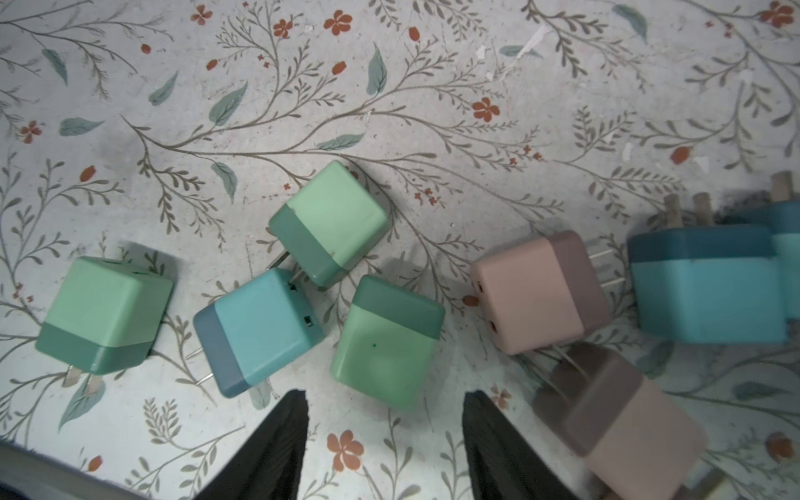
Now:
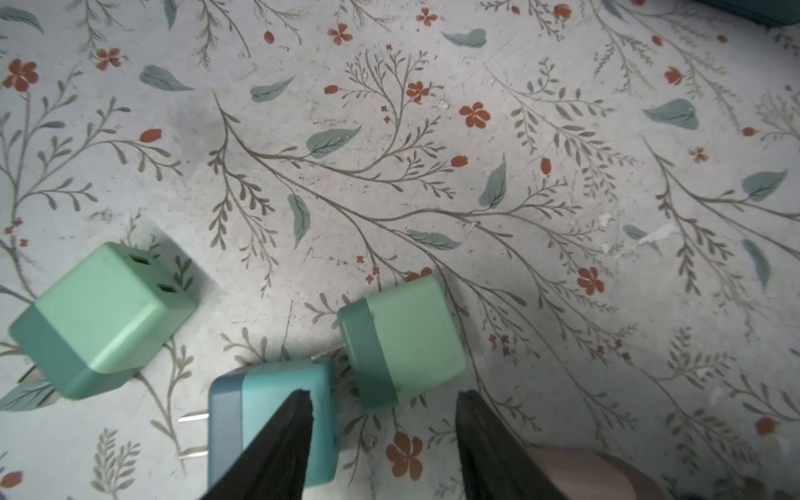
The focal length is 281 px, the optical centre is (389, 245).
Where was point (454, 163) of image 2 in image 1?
[335, 71]
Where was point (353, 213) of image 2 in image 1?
[267, 153]
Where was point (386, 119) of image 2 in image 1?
[266, 64]
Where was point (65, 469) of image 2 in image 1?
[129, 440]
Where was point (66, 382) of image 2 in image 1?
[90, 362]
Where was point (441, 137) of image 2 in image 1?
[316, 56]
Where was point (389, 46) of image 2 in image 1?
[245, 4]
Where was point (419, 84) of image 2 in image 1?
[282, 21]
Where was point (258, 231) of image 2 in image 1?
[198, 204]
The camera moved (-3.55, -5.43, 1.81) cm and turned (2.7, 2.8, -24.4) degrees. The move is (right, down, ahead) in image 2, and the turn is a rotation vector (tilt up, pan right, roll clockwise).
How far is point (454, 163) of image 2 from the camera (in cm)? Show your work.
In image 1: (335, 71)
Lens distortion: small, but non-square pixels can throw off triangulation
Depth ≈ 15.7 cm
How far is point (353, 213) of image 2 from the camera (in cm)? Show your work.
In image 1: (267, 153)
Lens distortion: small
Without the rotation = (267, 153) rotated by (-2.7, -2.8, 24.4) degrees = (300, 121)
Parallax in y = 121 - 213 = -92 px
Pixels from centre = 121 - 245 = -124 px
Depth = (focal length * move down - pixels from centre * move ahead) / parallax = (281 * (-5.43) - (-124) * 1.81) / (-92) = (-1525.83 - (-224.44)) / (-92) = -1301.39 / (-92) = 14.1 cm
